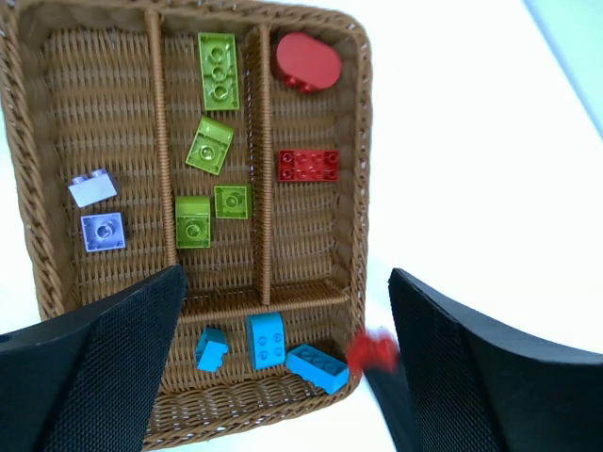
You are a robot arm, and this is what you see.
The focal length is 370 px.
Versus the wicker tray at (101, 77), is the lime-green brick at (193, 211) further right or further left in the image? right
Is the gripper to the right or left of the purple lego at (104, 230) in the image? right
Vertically in the frame, which direction is the wicker tray at (101, 77) from the purple lego at (104, 230): down or up? up
In the displayed image, does the lime-green brick at (193, 211) lie down or up relative to the wicker tray at (101, 77)? down
